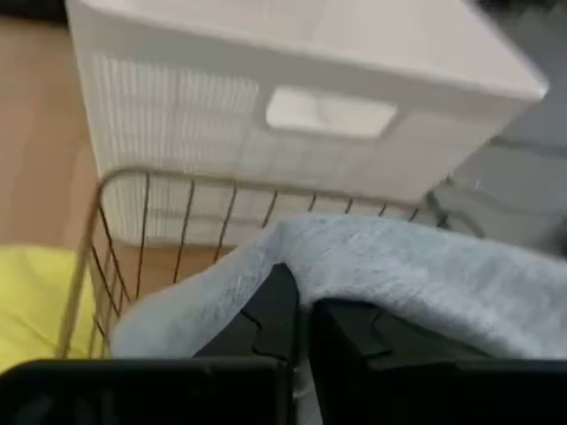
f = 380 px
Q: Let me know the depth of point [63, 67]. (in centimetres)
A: 43.8 cm
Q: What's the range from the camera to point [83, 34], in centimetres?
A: 16.5 cm
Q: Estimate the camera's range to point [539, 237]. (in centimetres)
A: 189.6 cm
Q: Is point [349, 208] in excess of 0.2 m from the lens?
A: yep
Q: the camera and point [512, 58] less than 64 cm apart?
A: yep
